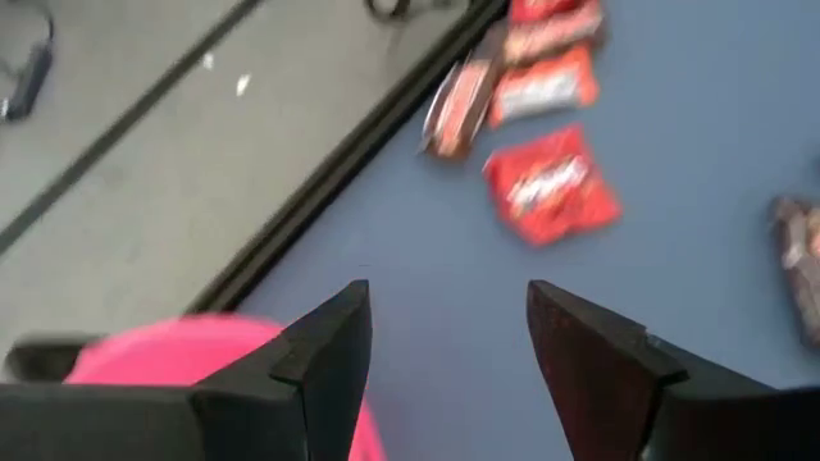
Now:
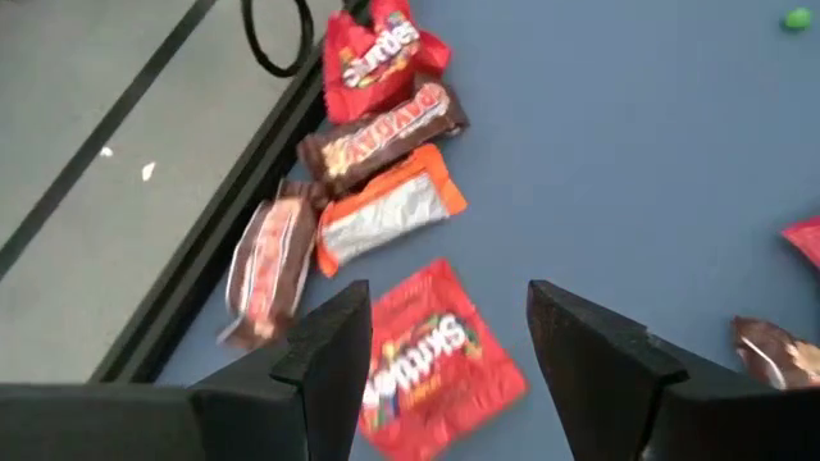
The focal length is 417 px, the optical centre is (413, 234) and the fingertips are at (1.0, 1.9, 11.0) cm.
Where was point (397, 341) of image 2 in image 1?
[544, 163]
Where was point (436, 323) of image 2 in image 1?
[570, 157]
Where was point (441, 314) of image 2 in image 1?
[574, 154]
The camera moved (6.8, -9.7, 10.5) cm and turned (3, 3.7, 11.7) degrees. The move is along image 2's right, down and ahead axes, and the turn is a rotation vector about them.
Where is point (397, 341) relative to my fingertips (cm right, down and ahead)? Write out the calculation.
Same point in image 1: (544, 163)
Lens distortion: small
With the camera's turn undone = (544, 163) rotated by (-3, -3.7, -11.7) degrees = (500, 164)
Parallax in y = 164 - 341 = -177 px
Pixels from centre = 164 - 234 = -70 px
Depth = (focal length * move down - pixels from centre * move ahead) / parallax = (417 * (-9.7) - (-70) * 10.5) / (-177) = (-4044.9 - (-735)) / (-177) = -3309.9 / (-177) = 18.7 cm
Right of the camera = (x - centre x) * depth / focal length = (397 - 413) * 18.7 / 417 = -0.7 cm
Down from the camera = (y - centre y) * depth / focal length = (341 - 234) * 18.7 / 417 = 4.8 cm
Offset = (right, down, depth) - fingertips = (-0.7, 4.8, 18.7) - (1.0, 1.9, 11.0) = (-1.7, 2.9, 7.7) cm
If I closed now, would that point be between the fingertips? no
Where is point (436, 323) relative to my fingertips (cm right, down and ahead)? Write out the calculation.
Same point in image 1: (570, 157)
Lens distortion: small
With the camera's turn undone = (570, 157) rotated by (-3, -3.7, -11.7) degrees = (523, 154)
Parallax in y = 154 - 323 = -169 px
Pixels from centre = 154 - 234 = -80 px
Depth = (focal length * move down - pixels from centre * move ahead) / parallax = (417 * (-9.7) - (-80) * 10.5) / (-169) = (-4044.9 - (-840)) / (-169) = -3204.9 / (-169) = 19.0 cm
Right of the camera = (x - centre x) * depth / focal length = (436 - 413) * 19.0 / 417 = 1.0 cm
Down from the camera = (y - centre y) * depth / focal length = (323 - 234) * 19.0 / 417 = 4.1 cm
Offset = (right, down, depth) - fingertips = (1.0, 4.1, 19.0) - (1.0, 1.9, 11.0) = (0.0, 2.2, 8.0) cm
If I closed now, would that point be between the fingertips? no
